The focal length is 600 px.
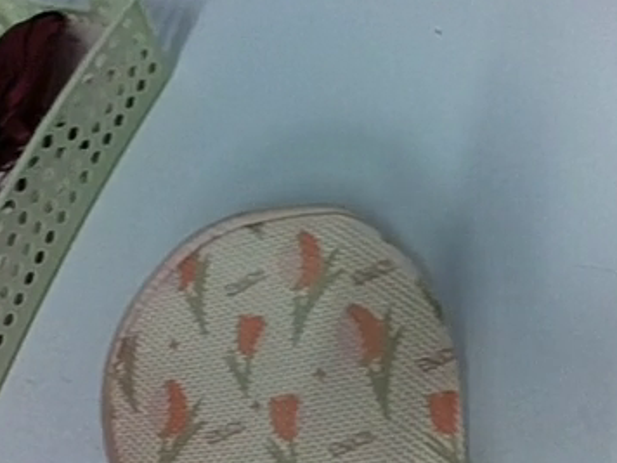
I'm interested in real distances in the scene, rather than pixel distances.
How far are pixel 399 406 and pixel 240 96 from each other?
23.4 centimetres

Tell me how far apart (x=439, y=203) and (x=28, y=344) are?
0.276 m

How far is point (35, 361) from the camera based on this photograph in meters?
0.355

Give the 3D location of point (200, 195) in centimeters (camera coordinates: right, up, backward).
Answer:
(-6.8, 2.3, -37.2)

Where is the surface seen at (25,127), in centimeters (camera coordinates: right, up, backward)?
(-18.1, 6.3, -34.6)

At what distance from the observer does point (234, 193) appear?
1.205 feet

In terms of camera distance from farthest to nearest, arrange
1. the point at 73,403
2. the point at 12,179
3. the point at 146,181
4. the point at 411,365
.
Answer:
the point at 146,181 > the point at 73,403 > the point at 12,179 > the point at 411,365

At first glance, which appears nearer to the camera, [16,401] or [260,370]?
[260,370]

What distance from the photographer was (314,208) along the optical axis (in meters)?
0.296

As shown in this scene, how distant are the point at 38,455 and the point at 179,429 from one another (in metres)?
0.118

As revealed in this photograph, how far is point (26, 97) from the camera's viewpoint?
35.7cm

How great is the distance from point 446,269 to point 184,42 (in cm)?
25.9

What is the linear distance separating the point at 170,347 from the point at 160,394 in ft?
0.082

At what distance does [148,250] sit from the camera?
366 millimetres

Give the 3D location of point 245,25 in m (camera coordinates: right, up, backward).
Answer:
(-0.049, 0.151, -0.421)

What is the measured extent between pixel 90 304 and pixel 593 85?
0.348 meters

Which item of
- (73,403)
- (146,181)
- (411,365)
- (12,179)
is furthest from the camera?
(146,181)

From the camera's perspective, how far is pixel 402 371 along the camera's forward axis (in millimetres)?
266

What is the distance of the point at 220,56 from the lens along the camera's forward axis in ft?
1.359

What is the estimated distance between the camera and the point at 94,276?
36.7 cm

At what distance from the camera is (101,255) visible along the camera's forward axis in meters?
0.372

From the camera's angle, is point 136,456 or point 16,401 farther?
point 16,401

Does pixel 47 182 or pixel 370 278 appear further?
pixel 47 182
